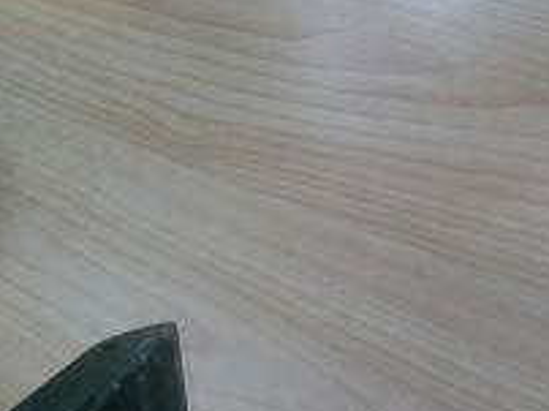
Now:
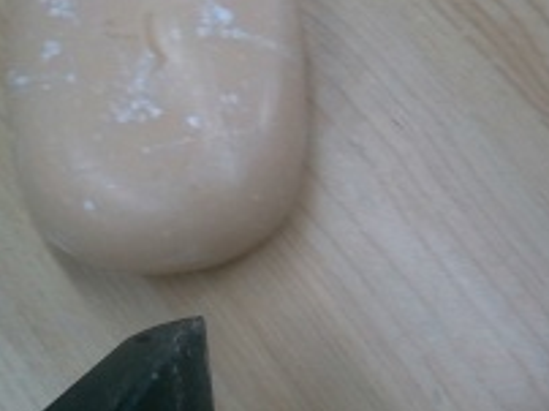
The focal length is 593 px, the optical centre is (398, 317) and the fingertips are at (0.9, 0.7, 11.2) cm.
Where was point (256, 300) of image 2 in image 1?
out of view
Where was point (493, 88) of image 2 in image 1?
[127, 152]
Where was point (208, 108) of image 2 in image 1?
out of view
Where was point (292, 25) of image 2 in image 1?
out of view
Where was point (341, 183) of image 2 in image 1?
[6, 241]
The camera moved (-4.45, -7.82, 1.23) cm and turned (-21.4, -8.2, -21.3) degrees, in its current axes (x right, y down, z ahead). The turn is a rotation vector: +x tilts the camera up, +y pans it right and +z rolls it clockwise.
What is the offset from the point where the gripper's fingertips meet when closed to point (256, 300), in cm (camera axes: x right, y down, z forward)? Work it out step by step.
Match in image 1: out of view, so can't triangulate
Depth by eye: about 12.3 cm
Right of the camera = (x - centre x) * depth / focal length = (256 - 398) * 12.3 / 593 = -2.9 cm
Down from the camera = (y - centre y) * depth / focal length = (300 - 317) * 12.3 / 593 = -0.4 cm
From the fingertips = (right, down, depth) - fingertips = (-2.9, -0.4, 12.3) - (0.9, 0.7, 11.2) = (-3.8, -1.1, 1.1) cm
Between the fingers? maybe
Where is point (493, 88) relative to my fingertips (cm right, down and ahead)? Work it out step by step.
Match in image 1: (127, 152)
Lens distortion: small
With the camera's turn undone = (127, 152) rotated by (21.4, 8.2, 21.3) degrees = (309, -203)
Shift in y = -203 - 88 = -291 px
Pixels from centre = -203 - 317 = -520 px
Depth = (focal length * move down - pixels from centre * move ahead) / shift = (593 * (-7.82) - (-520) * 1.23) / (-291) = (-4637.26 - (-639.6)) / (-291) = -3997.66 / (-291) = 13.7 cm
Right of the camera = (x - centre x) * depth / focal length = (493 - 398) * 13.7 / 593 = 2.2 cm
Down from the camera = (y - centre y) * depth / focal length = (88 - 317) * 13.7 / 593 = -5.3 cm
From the fingertips = (right, down, depth) - fingertips = (2.2, -5.3, 13.7) - (0.9, 0.7, 11.2) = (1.3, -6.0, 2.5) cm
Between the fingers? no
